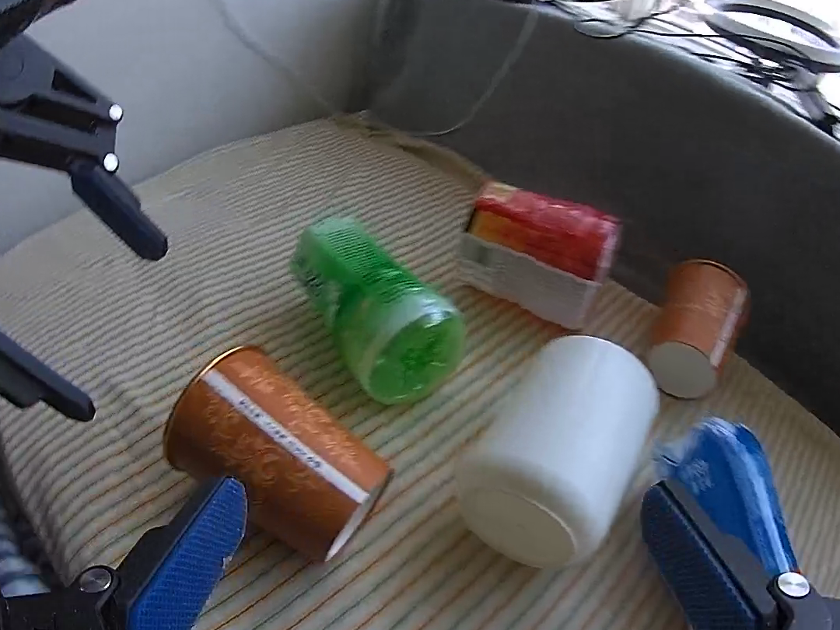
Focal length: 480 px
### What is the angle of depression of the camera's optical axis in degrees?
42°

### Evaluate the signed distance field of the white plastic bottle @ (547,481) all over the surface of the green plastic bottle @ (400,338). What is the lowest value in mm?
41 mm

